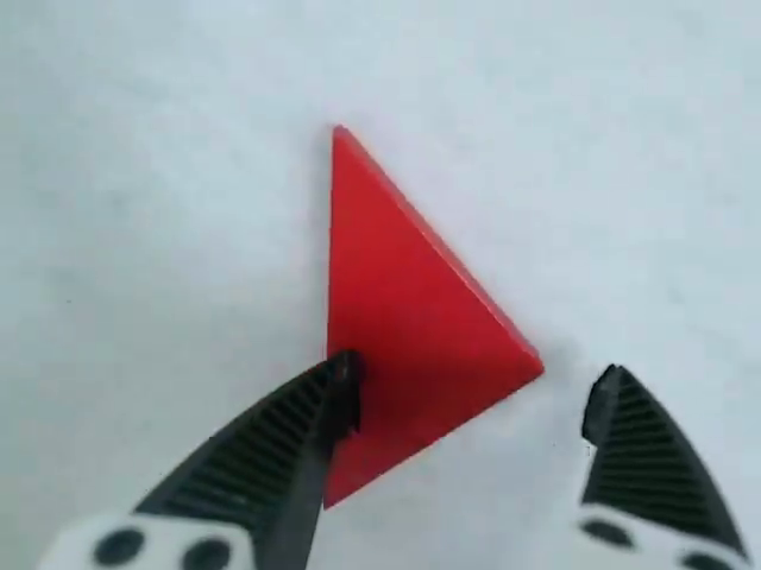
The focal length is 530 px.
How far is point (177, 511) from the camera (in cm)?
7.9
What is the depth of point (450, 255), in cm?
11.2
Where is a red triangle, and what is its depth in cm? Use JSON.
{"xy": [445, 355], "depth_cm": 11.9}
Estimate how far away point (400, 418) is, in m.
0.13
